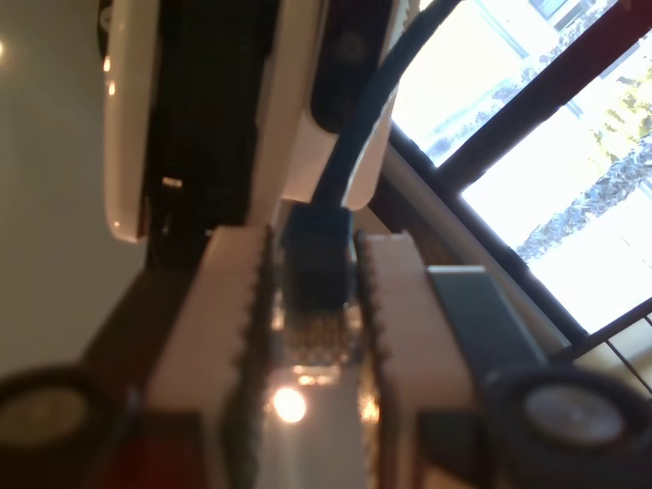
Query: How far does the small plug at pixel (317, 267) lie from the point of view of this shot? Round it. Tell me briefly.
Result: The small plug at pixel (317, 267) sits about 0.11 meters away.
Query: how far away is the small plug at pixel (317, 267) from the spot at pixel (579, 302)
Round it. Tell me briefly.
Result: approx 2.44 meters
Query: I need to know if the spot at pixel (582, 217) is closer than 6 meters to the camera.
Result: Yes
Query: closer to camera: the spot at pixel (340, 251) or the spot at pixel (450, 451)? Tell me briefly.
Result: The spot at pixel (450, 451) is closer.
